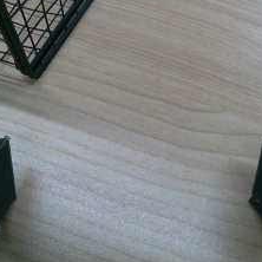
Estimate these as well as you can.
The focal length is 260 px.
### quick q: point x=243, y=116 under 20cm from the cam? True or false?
true

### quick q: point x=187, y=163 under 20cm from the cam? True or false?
true

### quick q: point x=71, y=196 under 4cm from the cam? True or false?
false

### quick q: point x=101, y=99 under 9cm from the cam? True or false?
false

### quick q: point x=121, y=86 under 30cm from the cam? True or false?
true

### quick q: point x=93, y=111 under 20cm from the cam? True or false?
true

